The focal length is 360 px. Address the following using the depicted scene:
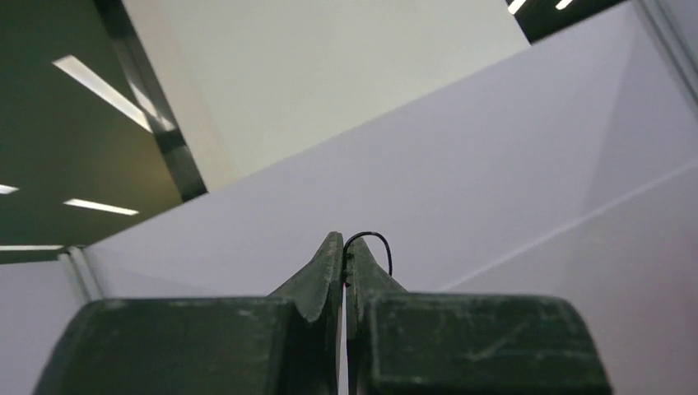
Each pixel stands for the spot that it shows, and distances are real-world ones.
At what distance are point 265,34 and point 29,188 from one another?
71.0 centimetres

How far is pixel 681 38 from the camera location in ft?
2.371

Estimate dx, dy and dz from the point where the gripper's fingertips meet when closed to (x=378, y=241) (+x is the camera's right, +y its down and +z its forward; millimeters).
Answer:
(58, 60, 518)

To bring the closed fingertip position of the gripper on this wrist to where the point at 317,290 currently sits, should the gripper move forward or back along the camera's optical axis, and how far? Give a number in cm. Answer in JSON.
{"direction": "back", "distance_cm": 6.3}

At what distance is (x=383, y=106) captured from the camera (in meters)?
0.888

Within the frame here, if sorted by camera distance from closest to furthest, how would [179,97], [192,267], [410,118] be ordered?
1. [192,267]
2. [410,118]
3. [179,97]

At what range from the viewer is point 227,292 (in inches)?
25.56

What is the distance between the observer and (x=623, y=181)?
703 millimetres

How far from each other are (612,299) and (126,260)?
0.919 metres

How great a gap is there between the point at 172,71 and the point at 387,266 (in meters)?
0.722

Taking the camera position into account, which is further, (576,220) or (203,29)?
(203,29)

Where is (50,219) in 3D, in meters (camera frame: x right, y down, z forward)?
(-0.793, 0.052, 0.936)

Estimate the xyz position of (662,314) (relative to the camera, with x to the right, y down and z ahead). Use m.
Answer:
(0.601, 0.221, 0.674)

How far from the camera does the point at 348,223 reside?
67.1 cm

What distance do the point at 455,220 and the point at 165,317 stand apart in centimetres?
68.3

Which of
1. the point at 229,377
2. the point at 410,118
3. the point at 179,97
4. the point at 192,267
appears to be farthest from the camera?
the point at 179,97

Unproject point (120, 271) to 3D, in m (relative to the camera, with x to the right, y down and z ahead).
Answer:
(-0.419, 0.131, 0.647)

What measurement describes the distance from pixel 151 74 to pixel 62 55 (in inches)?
8.94

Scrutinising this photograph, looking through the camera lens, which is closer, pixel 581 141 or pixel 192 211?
pixel 192 211

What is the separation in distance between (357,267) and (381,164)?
0.593 m

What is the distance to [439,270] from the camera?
66.6 centimetres

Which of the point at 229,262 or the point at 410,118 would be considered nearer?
the point at 229,262

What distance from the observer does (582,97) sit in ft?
2.364

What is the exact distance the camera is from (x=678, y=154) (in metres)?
0.715

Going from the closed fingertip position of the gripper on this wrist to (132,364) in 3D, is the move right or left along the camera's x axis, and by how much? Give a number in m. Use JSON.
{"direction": "left", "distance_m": 0.017}

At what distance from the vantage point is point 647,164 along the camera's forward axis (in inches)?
27.93

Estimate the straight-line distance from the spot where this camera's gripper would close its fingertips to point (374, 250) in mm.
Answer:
524
